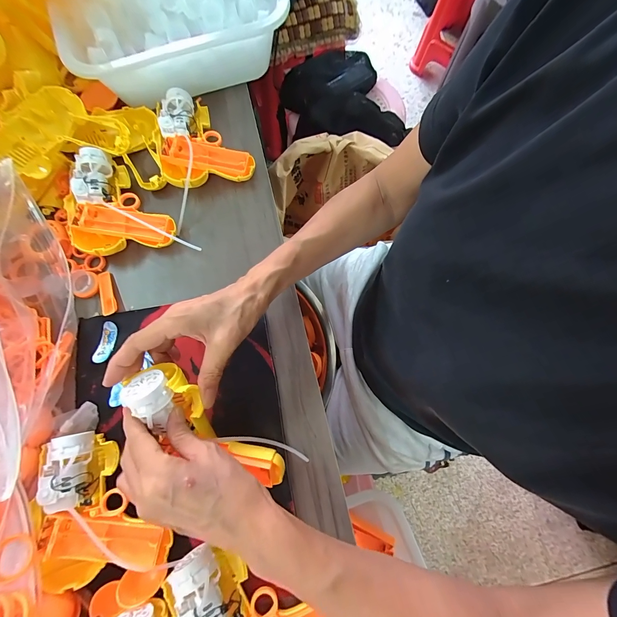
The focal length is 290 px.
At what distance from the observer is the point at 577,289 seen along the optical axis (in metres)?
0.14

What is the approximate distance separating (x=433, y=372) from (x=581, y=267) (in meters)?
0.13

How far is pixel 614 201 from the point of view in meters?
0.13

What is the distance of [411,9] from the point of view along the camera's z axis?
4.563ft

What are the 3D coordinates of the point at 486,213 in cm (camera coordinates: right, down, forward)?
(11.1, -6.0, 18.3)

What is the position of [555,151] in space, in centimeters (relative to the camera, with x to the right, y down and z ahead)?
(12.6, -8.0, 14.9)

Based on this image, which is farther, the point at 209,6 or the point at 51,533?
the point at 209,6

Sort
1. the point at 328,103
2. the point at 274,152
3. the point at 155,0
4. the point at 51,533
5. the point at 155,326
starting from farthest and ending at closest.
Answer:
the point at 274,152 > the point at 328,103 > the point at 155,0 > the point at 51,533 > the point at 155,326

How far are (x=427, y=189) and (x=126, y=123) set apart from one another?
43.4 cm

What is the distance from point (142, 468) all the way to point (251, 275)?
0.586ft

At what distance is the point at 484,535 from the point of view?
89.0cm

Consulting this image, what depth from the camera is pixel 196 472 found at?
0.704ft

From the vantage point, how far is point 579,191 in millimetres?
140

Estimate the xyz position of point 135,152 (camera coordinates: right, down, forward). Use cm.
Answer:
(-25.1, -22.7, 42.4)

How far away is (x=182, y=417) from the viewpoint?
258 mm

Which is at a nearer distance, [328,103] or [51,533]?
[51,533]

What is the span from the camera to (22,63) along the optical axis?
41.0cm

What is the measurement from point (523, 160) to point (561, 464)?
17.6cm

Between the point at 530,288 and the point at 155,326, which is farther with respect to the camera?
the point at 155,326

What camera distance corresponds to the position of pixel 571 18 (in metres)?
0.15

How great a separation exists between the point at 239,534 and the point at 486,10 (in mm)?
1370

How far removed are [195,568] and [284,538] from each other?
4.79 inches

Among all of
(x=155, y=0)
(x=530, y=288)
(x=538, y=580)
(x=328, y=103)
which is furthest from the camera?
(x=538, y=580)
